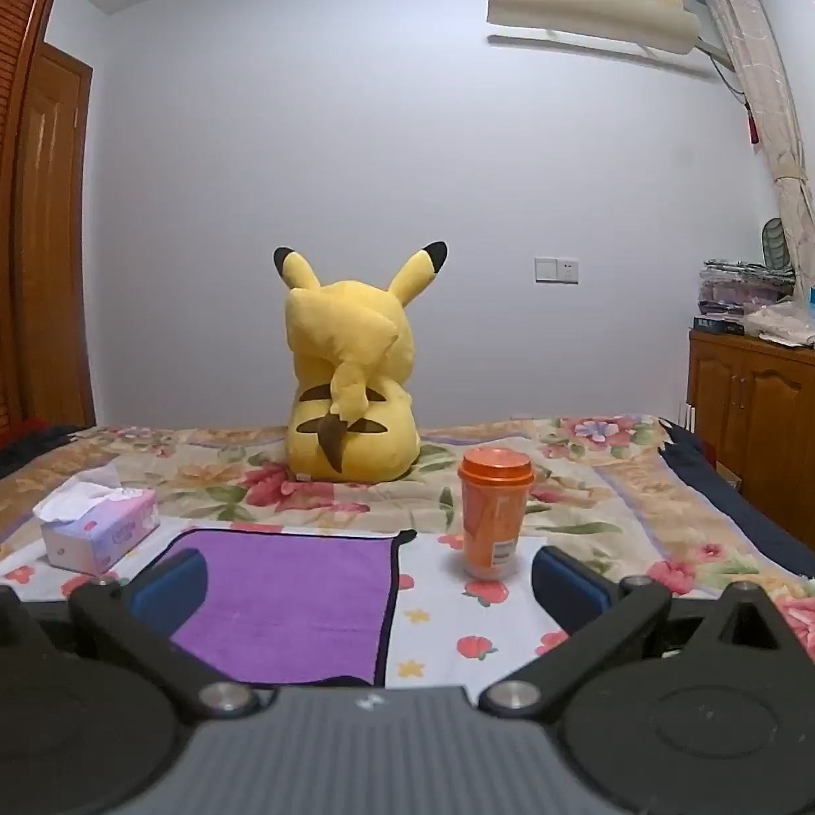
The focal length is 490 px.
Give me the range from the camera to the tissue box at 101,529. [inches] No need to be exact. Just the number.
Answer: 20
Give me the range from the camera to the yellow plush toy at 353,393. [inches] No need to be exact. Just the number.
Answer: 32
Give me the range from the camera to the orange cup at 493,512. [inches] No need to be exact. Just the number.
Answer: 19
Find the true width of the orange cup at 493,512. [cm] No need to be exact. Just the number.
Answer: 7
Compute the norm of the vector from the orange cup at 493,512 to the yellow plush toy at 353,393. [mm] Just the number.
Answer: 378
